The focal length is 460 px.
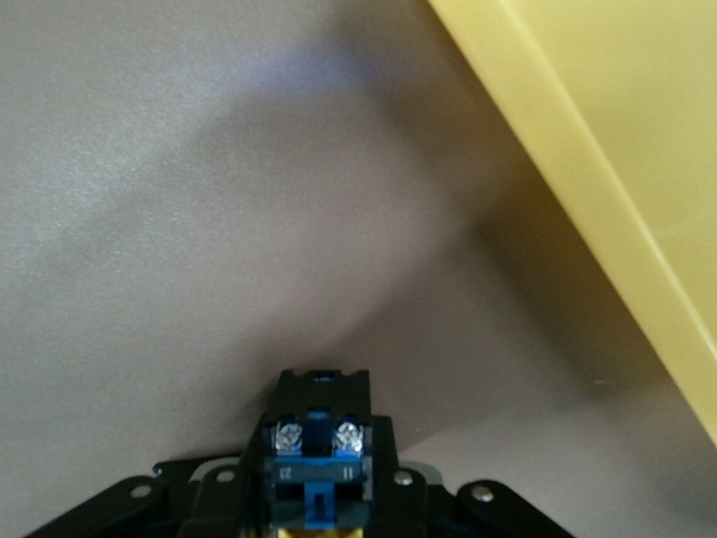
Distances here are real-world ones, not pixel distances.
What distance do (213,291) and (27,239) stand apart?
57mm

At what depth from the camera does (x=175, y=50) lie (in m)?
0.13

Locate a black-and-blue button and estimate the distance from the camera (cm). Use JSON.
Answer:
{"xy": [318, 436], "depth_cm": 12.4}

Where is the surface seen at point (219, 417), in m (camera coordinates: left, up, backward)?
(0.048, -0.051, -0.157)

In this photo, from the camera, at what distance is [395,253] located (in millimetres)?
144

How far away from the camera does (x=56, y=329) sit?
0.480 feet

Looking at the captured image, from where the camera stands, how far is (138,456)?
6.28 inches

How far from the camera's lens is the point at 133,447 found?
158mm

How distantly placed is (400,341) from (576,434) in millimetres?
75

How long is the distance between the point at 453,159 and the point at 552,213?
3.6cm

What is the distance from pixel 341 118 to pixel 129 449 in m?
0.13

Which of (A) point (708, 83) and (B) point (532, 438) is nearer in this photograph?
(A) point (708, 83)

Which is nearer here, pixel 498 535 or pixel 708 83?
pixel 498 535

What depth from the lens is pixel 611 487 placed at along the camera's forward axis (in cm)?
17.0

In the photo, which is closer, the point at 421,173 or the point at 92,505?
the point at 92,505

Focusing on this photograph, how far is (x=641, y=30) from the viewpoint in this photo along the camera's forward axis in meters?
0.13

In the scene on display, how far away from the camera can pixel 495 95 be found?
105 mm

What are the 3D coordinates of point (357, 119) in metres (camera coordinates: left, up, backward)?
(0.000, 0.043, -0.133)
